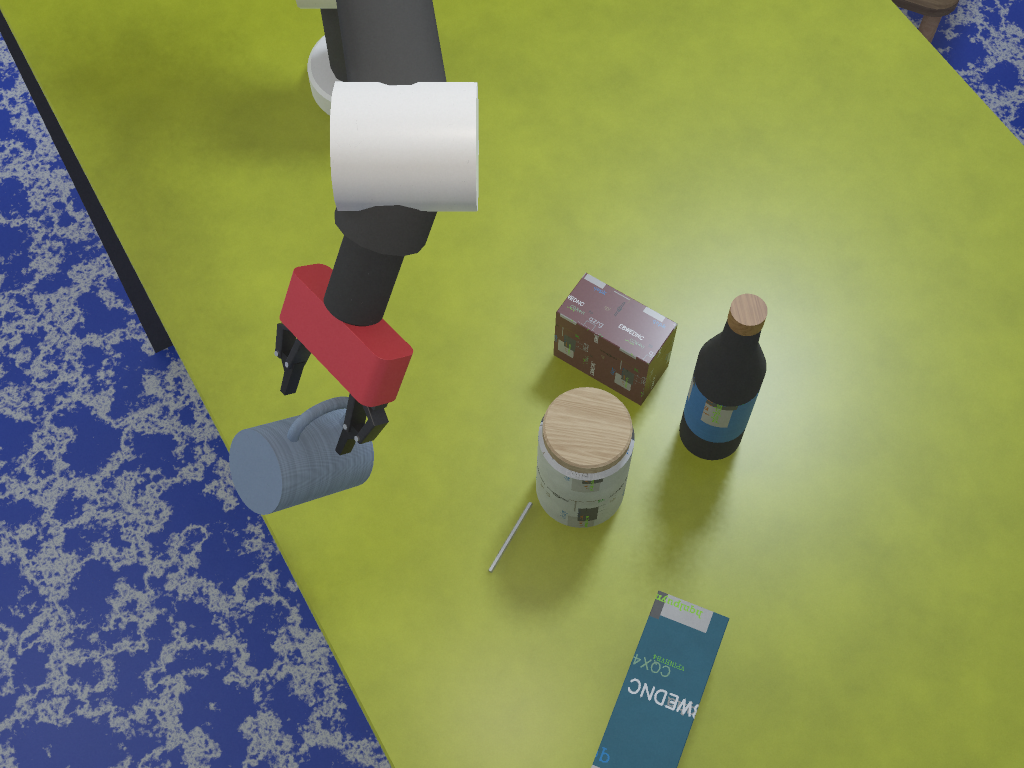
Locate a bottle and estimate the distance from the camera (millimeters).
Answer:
(726, 383), 1152 millimeters

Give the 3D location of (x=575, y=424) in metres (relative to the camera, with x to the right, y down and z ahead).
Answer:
(0.054, 0.034, 1.147)

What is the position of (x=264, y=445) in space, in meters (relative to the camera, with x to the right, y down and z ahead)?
(-0.197, 0.049, 1.076)

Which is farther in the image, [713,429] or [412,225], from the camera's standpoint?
[713,429]

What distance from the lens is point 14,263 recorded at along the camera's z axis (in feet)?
8.146

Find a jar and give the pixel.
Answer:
(584,457)

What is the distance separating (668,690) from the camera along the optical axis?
1114mm

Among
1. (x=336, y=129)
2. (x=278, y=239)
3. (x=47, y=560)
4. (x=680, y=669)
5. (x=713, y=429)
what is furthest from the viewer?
(x=47, y=560)

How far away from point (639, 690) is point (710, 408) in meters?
0.253

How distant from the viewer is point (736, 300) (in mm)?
1094

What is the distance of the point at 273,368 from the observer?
1.325m

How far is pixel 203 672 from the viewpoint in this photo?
2.137 m

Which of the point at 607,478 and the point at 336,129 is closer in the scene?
the point at 336,129

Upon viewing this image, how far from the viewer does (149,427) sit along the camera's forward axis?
7.651 feet

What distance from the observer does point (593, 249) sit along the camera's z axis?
138.9cm

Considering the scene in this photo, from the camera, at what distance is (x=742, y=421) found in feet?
3.997

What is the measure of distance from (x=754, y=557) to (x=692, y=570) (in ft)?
0.193

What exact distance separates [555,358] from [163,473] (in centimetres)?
116.5

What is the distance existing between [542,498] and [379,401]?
25.7 cm
